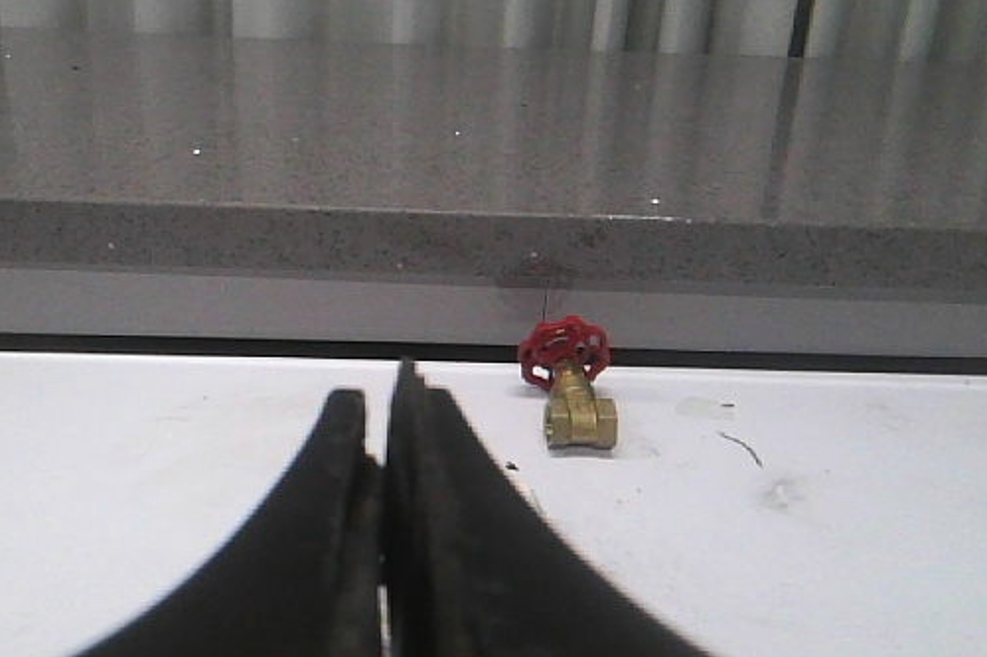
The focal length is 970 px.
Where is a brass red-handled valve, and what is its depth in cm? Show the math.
Position in the image: (561, 340)
Edges: (519, 362), (607, 341)
Size in pixels = √((607 − 519)² + (362 − 341)²) = 90 px
Physical size ≈ 5.0 cm
Depth = focal length × physical size ÷ size in pixels = 970 × 5.0 ÷ 90 = 53.9 cm
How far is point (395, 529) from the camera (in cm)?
10.9
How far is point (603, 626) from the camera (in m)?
0.071
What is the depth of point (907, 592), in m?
0.404
